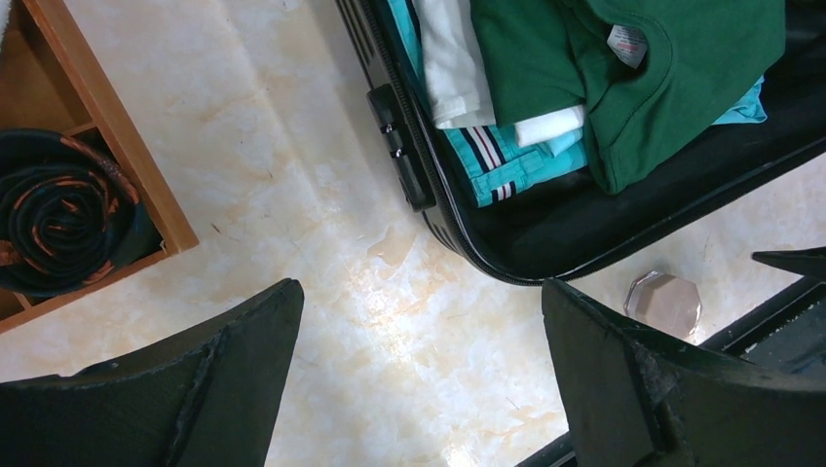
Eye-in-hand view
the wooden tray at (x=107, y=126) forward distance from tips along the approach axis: 4.9 inches
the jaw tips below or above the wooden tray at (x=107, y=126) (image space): below
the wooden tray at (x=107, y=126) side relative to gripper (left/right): left
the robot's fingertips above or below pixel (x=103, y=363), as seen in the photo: above
